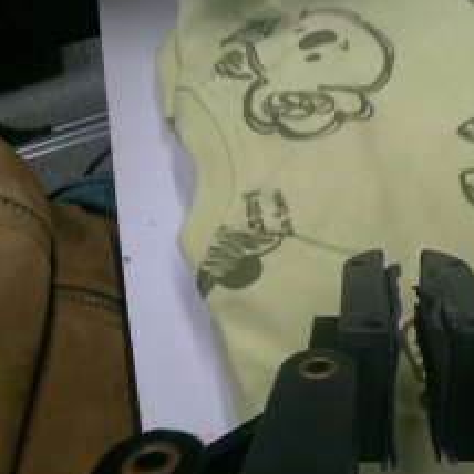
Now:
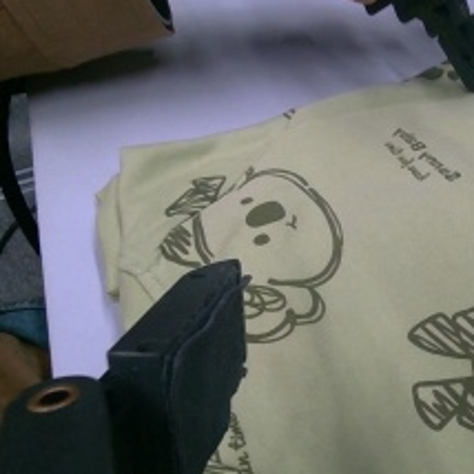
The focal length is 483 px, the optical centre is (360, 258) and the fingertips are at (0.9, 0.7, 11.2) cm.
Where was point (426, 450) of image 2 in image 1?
[471, 226]
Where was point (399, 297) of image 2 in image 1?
[450, 99]
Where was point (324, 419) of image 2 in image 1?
[367, 195]
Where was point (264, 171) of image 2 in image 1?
[318, 10]
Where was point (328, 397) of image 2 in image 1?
[373, 178]
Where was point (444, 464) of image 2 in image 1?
out of view
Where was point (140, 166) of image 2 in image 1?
[196, 9]
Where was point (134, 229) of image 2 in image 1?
[190, 55]
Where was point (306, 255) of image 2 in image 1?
[358, 69]
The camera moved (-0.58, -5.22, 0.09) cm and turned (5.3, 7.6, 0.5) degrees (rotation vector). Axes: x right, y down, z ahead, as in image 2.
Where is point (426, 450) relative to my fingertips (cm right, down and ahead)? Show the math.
Match in image 1: (471, 226)
Lens distortion: small
Corrected for the turn = (471, 226) rotated by (-5.3, -7.6, -0.5) degrees = (405, 270)
Parallax in y = 270 − 450 = -180 px
Pixels from centre = 270 − 258 = 12 px
Depth = (focal length × move down − pixels from centre × move ahead) / parallax = (483 × (-5.22) − 12 × 0.09) / (-180) = (-2521.26 − 1.08) / (-180) = -2522.34 / (-180) = 14.0 cm
Right of the camera = (x − centre x) × depth / focal length = (426 − 360) × 14.0 / 483 = 1.9 cm
Down from the camera = (y − centre y) × depth / focal length = (450 − 258) × 14.0 / 483 = 5.6 cm
Offset = (right, down, depth) − fingertips = (1.9, 5.6, 14.0) − (0.9, 0.7, 11.2) = (1.0, 4.9, 2.8) cm
Between the fingers? no
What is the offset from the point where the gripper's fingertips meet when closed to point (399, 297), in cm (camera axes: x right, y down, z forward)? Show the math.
Match in image 1: (450, 99)
Lens distortion: small
Corrected for the turn = (450, 99) rotated by (-5.3, -7.6, -0.5) degrees = (382, 149)
Parallax in y = 149 − 297 = -148 px
Pixels from centre = 149 − 258 = -109 px
Depth = (focal length × move down − pixels from centre × move ahead) / parallax = (483 × (-5.22) − (-109) × 0.09) / (-148) = (-2521.26 − (-9.81)) / (-148) = -2511.45 / (-148) = 17.0 cm
Right of the camera = (x − centre x) × depth / focal length = (399 − 360) × 17.0 / 483 = 1.4 cm
Down from the camera = (y − centre y) × depth / focal length = (297 − 258) × 17.0 / 483 = 1.4 cm
Offset = (right, down, depth) − fingertips = (1.4, 1.4, 17.0) − (0.9, 0.7, 11.2) = (0.5, 0.7, 5.8) cm
Between the fingers? no
